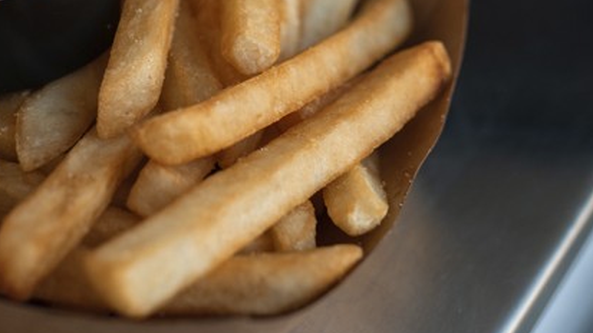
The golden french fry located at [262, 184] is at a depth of 0.384 m.
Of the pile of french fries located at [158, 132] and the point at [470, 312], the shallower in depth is the pile of french fries located at [158, 132].
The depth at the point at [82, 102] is 0.422 m.
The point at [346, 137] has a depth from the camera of 0.404 m.
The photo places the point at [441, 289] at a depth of 0.451 m.
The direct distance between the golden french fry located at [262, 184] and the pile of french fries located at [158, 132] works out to 0.025 m.
